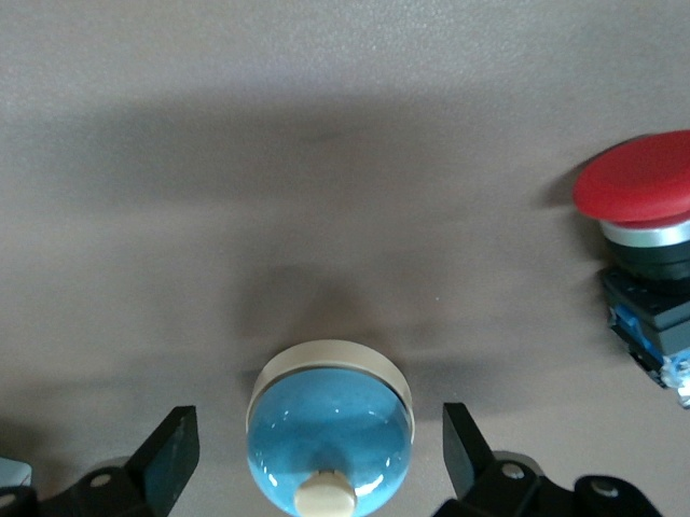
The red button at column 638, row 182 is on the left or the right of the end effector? Right.
